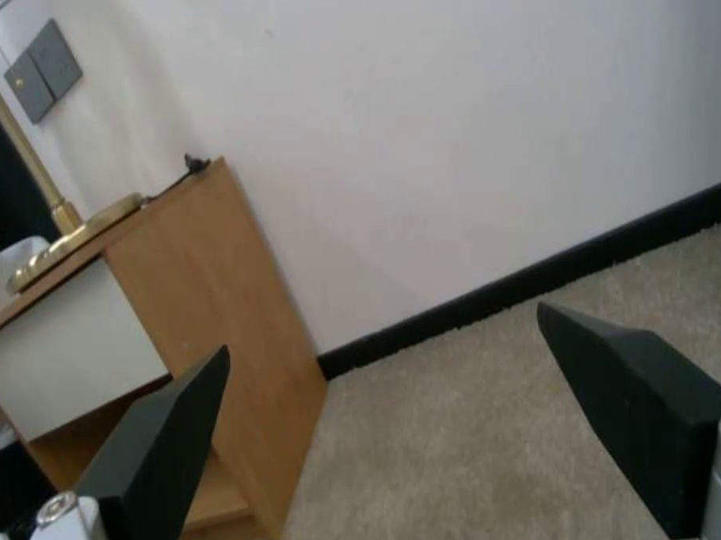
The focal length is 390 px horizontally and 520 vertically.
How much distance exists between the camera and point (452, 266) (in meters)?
0.739

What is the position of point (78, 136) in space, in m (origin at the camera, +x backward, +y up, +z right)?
(-0.816, 0.214, -0.604)

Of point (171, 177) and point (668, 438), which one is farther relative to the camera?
point (171, 177)

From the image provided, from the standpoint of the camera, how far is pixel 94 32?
73.3 centimetres

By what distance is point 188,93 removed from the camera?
73.4 centimetres

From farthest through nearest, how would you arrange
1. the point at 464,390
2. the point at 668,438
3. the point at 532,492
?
1. the point at 464,390
2. the point at 532,492
3. the point at 668,438

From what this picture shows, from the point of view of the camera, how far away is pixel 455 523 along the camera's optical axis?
485mm

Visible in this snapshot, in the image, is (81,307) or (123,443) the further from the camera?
(81,307)

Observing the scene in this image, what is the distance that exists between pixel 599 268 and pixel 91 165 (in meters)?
1.026

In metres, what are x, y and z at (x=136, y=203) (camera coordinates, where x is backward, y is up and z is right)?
(-0.653, 0.085, -0.381)

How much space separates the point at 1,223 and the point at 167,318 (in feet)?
1.977

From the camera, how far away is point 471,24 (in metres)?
0.599

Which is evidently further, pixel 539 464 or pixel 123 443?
pixel 539 464

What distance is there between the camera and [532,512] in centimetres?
44.5

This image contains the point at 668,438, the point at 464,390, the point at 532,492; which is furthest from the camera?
the point at 464,390

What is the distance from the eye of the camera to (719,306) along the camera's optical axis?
51.3 centimetres

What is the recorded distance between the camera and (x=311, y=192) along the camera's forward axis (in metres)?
0.748

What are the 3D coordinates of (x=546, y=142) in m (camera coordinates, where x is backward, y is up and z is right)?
(-0.632, 0.155, 0.302)

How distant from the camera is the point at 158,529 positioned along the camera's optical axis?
0.085 metres

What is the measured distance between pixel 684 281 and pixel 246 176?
0.743 m

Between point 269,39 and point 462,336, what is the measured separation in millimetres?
534

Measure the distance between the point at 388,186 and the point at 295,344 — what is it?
30.3 cm

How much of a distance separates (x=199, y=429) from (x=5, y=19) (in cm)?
102.1
